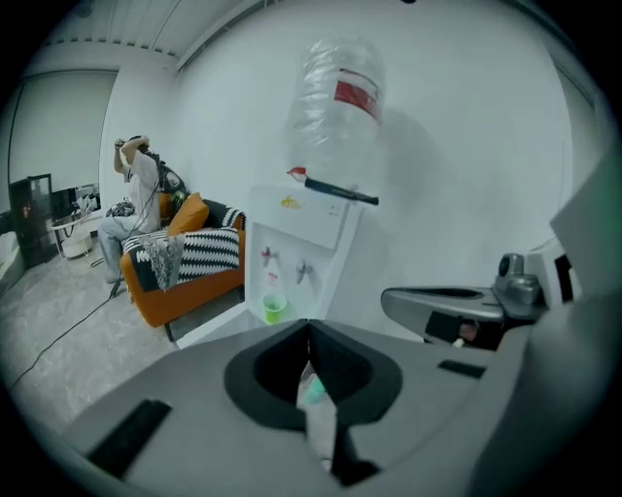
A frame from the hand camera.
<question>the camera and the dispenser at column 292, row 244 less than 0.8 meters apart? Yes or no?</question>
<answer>Yes</answer>
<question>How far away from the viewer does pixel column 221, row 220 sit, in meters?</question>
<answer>Approximately 0.848 meters</answer>
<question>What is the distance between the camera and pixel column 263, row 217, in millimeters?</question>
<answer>Approximately 365 millimeters</answer>
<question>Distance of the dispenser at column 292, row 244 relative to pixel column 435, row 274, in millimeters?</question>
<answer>Approximately 570 millimeters</answer>
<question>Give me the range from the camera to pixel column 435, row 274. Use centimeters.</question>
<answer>Approximately 47.5 centimeters</answer>
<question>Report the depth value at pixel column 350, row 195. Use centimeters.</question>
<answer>Approximately 30.7 centimeters</answer>
